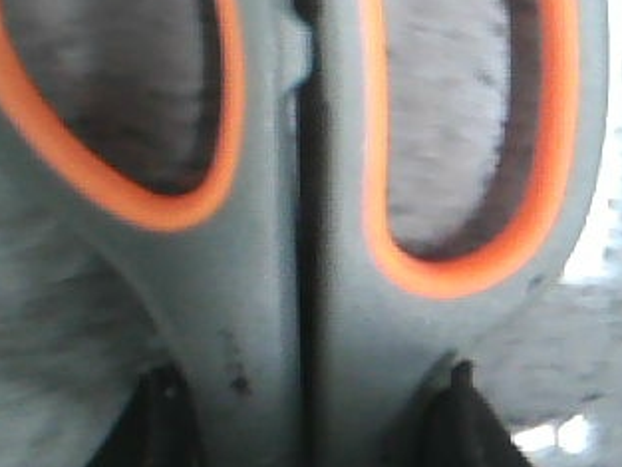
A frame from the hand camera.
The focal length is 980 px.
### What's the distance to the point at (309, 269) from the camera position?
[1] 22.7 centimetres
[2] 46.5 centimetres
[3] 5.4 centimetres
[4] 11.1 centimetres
4

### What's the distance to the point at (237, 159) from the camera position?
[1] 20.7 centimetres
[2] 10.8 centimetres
2

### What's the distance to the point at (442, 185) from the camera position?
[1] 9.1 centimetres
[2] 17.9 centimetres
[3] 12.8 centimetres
3

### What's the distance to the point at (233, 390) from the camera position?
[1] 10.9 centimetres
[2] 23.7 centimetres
1

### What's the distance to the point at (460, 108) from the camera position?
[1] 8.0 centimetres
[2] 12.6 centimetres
2

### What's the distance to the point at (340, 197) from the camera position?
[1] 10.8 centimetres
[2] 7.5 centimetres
1

